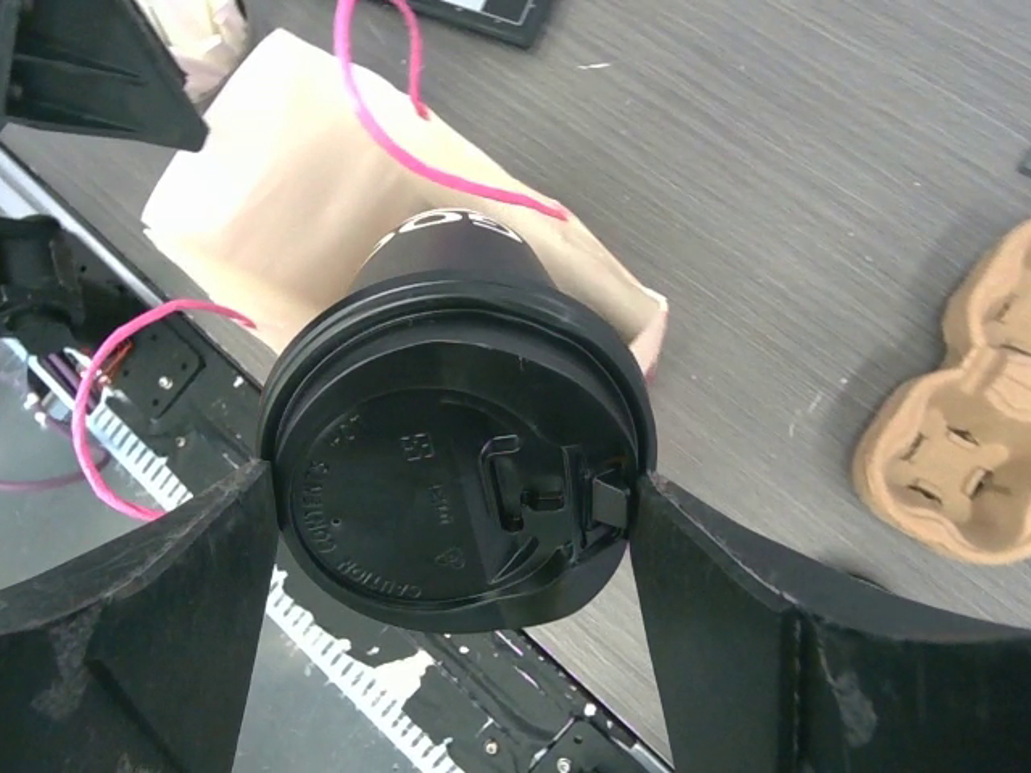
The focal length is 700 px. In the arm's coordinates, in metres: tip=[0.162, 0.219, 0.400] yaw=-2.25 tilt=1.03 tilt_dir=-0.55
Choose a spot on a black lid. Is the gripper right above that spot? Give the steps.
Black lid: at (459, 438)
Going straight down, the gripper lands at: (454, 479)
Gap right in the picture ≈ 0.004 m
Gap up in the picture ≈ 0.007 m
Picture right, in the arm's axes = (cos(yaw), sin(yaw)) = (cos(-2.25), sin(-2.25)) = (-0.628, -0.778)
Picture up, in the arm's axes = (-sin(yaw), cos(yaw)) = (0.778, -0.628)
Move = gap right · picture right + gap up · picture up = 0.004 · (-0.628, -0.778) + 0.007 · (0.778, -0.628) = (0.003, -0.008) m
Target = tip + move = (0.162, 0.219) + (0.003, -0.008) = (0.165, 0.211) m
Length of the move = √(0.003² + (-0.008)²) = 0.009 m
Lined up (within 0.02 m)? 0.009 < 0.02, so yes
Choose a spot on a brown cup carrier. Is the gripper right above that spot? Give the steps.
Brown cup carrier: at (972, 458)
Going straight down, the gripper lands at: (454, 479)
Gap right in the picture ≈ 0.264 m
Gap up in the picture ≈ 0.019 m
Picture right, in the arm's axes = (cos(yaw), sin(yaw)) = (cos(-2.25), sin(-2.25)) = (-0.628, -0.778)
Picture up, in the arm's axes = (-sin(yaw), cos(yaw)) = (0.778, -0.628)
Move = gap right · picture right + gap up · picture up = 0.264 · (-0.628, -0.778) + 0.019 · (0.778, -0.628) = (-0.151, -0.217) m
Target = tip + move = (0.162, 0.219) + (-0.151, -0.217) = (0.011, 0.002) m
Length of the move = √((-0.151)² + (-0.217)²) = 0.264 m
Lined up (within 0.02 m)? 0.264 ≥ 0.02, so no
